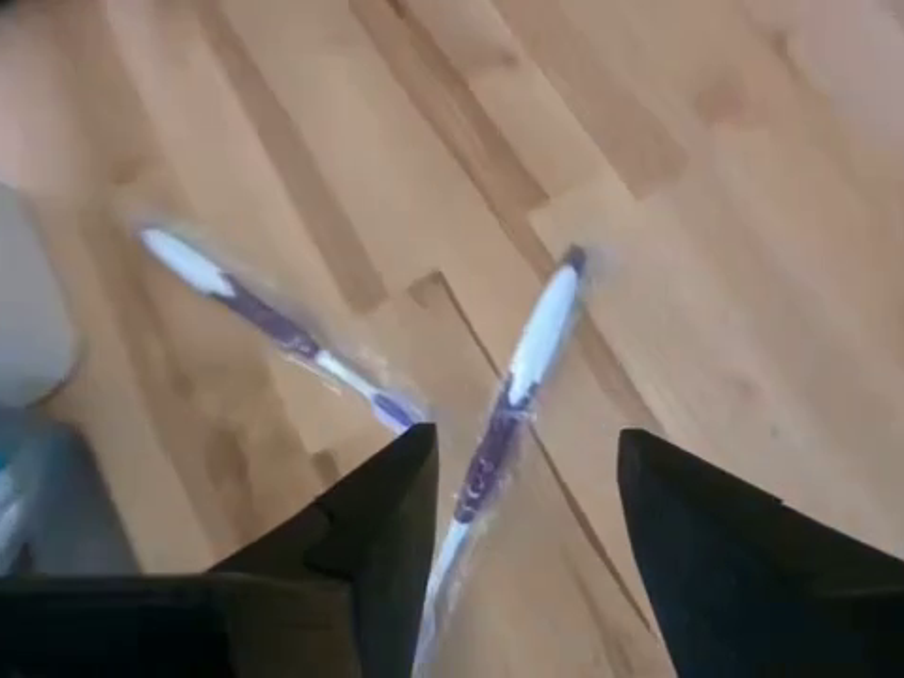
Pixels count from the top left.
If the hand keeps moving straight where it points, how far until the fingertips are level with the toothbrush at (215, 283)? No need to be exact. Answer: 18 cm ahead.
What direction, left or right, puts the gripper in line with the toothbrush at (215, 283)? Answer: It's left for the toothbrush at (215, 283).
